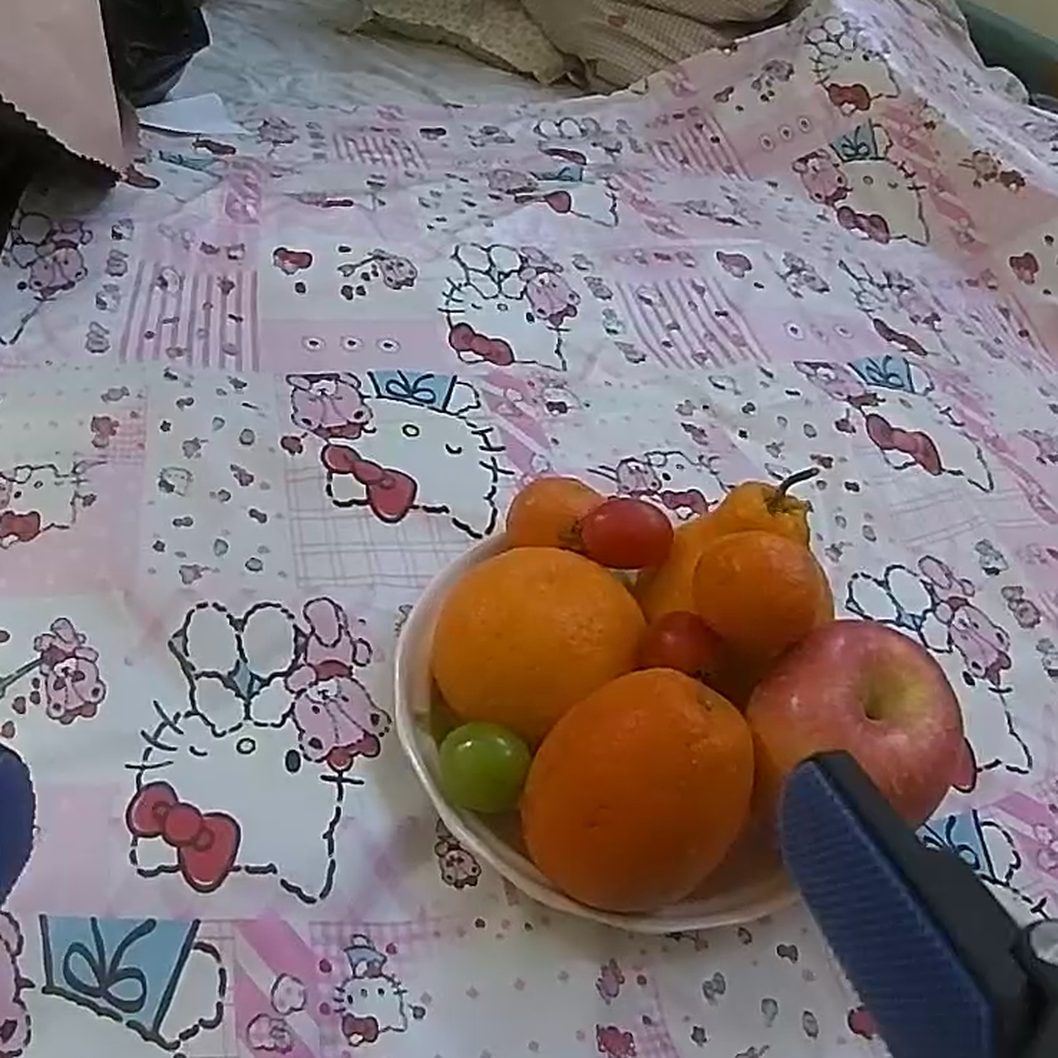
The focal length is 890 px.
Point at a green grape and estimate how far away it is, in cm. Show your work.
Location: (482, 764)
Opposite edges: (468, 812), (493, 724)
Span in the image = sqrt((493 - 468)^2 + (812 - 724)^2) = 91 px
Real span: about 3.2 cm
Depth = focal length * real span / span in the image = 890 * 3.2 / 91 = 31.3 cm
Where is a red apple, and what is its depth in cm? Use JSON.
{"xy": [866, 714], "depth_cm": 25.7}
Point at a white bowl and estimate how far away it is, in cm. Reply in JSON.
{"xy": [665, 908], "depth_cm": 26.7}
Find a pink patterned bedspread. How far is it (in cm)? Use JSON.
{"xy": [687, 298], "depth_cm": 60.1}
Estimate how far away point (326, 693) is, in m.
0.347
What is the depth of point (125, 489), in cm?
41.3
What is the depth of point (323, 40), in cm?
113.6
